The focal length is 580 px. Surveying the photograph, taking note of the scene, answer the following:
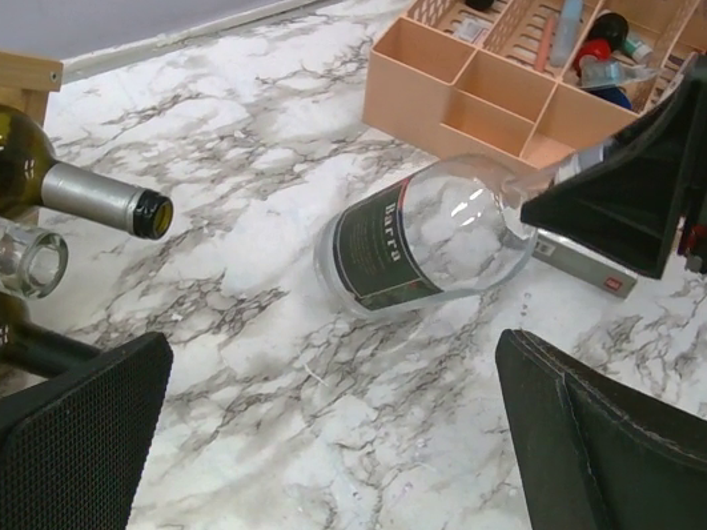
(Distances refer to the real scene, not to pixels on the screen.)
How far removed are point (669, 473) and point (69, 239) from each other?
1.690 ft

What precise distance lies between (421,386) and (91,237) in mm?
309

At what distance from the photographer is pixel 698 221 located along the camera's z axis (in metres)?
0.26

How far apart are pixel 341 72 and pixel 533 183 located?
14.26 inches

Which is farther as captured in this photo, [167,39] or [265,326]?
[167,39]

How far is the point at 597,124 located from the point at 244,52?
0.38 meters

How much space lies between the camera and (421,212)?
0.35 meters

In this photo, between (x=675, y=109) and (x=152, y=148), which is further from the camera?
(x=152, y=148)

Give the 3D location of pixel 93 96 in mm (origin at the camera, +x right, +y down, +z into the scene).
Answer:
(-265, -172, 590)

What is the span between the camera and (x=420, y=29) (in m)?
0.55

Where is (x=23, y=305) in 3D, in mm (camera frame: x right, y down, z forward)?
(-216, 27, 377)

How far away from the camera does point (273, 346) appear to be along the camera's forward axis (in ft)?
1.51

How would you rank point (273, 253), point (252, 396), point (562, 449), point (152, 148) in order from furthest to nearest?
point (152, 148)
point (273, 253)
point (252, 396)
point (562, 449)

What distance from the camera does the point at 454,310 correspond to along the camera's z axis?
1.604 feet

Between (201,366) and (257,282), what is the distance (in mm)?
85

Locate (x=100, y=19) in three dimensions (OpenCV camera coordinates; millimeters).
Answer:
(-266, -258, 606)

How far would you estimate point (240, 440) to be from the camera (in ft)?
1.38

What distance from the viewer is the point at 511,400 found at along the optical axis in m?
0.14

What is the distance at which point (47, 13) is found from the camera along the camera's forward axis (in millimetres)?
575

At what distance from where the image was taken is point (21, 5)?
55.5 cm

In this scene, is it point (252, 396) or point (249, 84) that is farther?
point (249, 84)

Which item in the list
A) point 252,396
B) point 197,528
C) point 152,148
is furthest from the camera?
point 152,148

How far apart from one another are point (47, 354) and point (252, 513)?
170 millimetres
